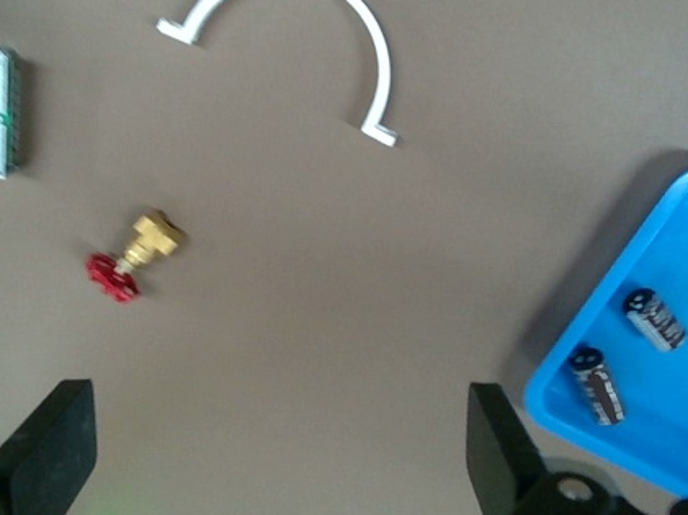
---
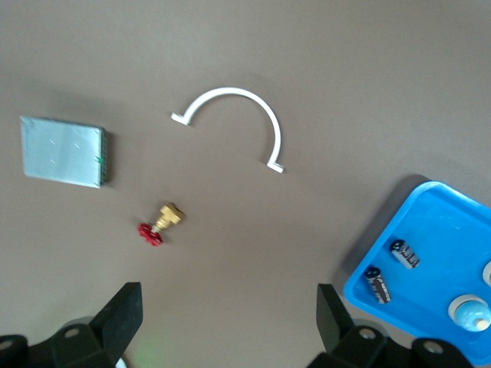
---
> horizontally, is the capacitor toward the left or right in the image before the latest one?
right
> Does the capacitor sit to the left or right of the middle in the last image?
right
